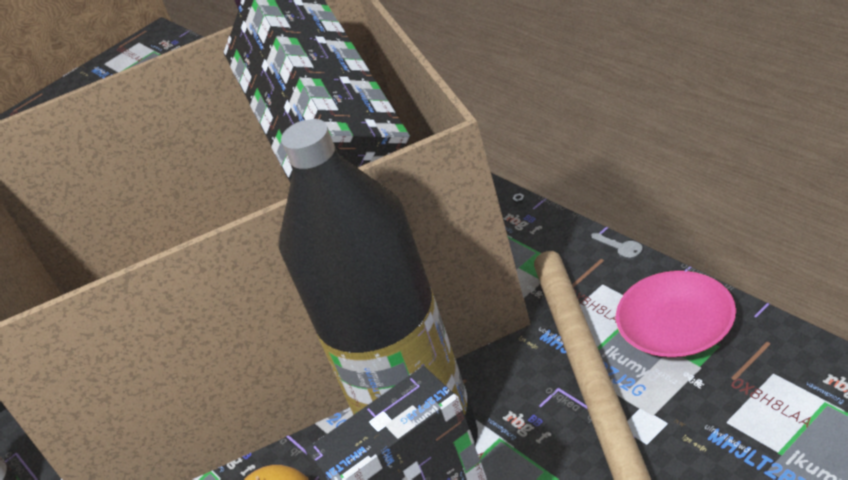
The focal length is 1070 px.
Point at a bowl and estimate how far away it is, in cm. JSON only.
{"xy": [675, 314], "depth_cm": 89.6}
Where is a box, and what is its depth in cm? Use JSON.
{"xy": [310, 79], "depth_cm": 84.7}
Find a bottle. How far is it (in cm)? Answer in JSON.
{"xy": [360, 274], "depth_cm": 69.1}
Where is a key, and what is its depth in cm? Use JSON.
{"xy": [622, 248], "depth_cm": 97.1}
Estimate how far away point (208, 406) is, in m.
0.858
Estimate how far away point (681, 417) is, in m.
0.822
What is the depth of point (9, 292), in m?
0.910
